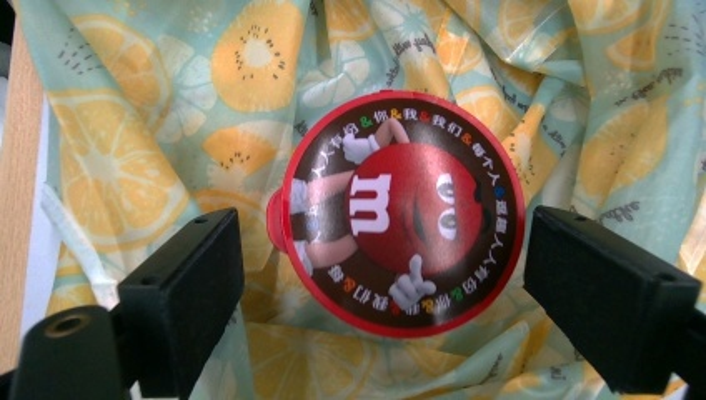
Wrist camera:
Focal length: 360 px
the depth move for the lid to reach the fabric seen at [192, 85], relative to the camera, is farther
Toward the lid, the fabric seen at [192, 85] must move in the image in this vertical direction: down.
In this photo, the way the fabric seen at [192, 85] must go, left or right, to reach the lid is right.
